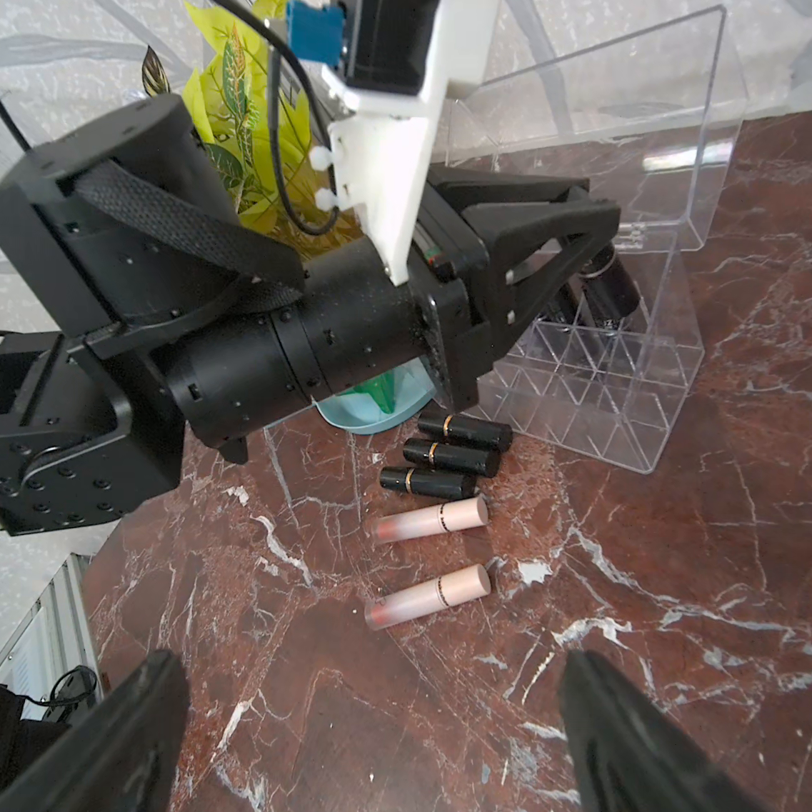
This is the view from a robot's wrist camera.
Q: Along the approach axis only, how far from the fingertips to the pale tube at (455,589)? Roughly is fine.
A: The gripper's remaining advance to be level with the pale tube at (455,589) is 7 in.
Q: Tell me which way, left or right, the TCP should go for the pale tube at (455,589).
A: For alignment with the pale tube at (455,589), the direction of travel is right.
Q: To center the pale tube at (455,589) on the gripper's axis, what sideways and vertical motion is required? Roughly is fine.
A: The in-plane displacement from the gripper axis to the pale tube at (455,589) amounts to 2 in right and 6 in down.
